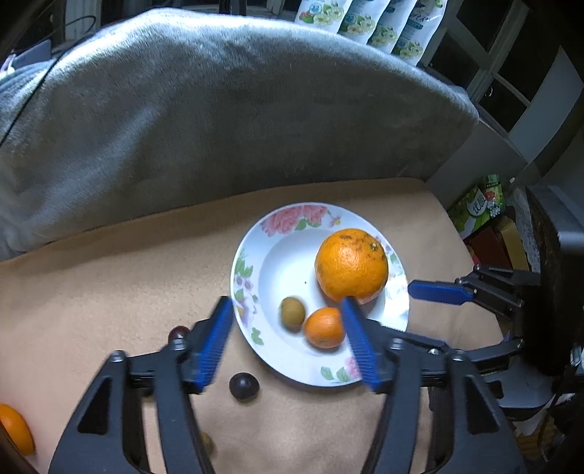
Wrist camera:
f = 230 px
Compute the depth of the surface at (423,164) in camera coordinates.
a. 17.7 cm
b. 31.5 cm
b
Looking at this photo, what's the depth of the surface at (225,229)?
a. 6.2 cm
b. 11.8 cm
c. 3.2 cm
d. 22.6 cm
d
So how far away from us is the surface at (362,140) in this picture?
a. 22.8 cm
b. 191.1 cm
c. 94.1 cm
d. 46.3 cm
a
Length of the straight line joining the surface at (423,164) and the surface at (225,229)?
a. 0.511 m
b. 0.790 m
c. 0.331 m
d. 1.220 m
c
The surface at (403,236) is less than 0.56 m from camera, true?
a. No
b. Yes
b
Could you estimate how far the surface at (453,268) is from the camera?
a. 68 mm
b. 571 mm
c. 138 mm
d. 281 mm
d
